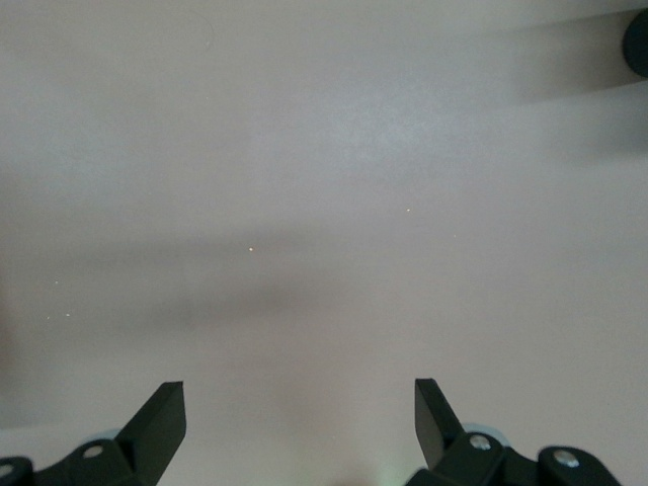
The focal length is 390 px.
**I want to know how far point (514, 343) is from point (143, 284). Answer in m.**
0.599 meters

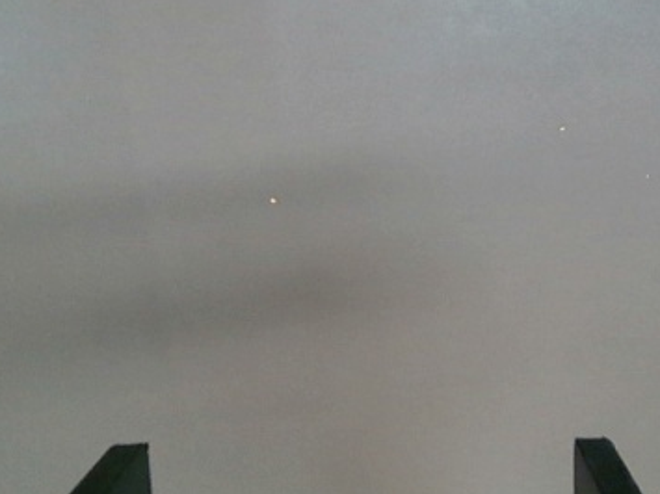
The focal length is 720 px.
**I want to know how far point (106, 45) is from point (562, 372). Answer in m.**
0.472 meters

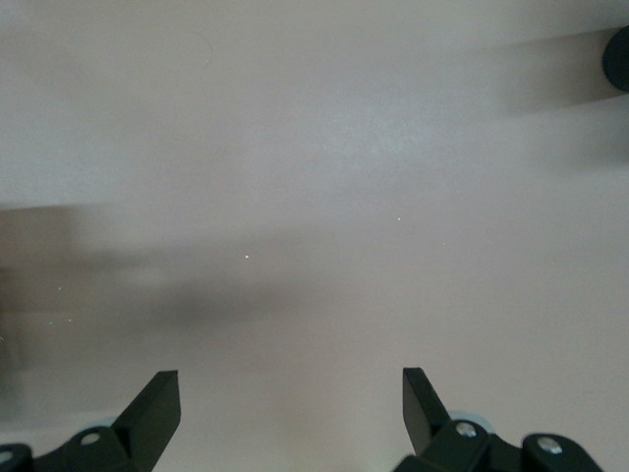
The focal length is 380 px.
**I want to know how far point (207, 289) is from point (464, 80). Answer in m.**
0.510 meters

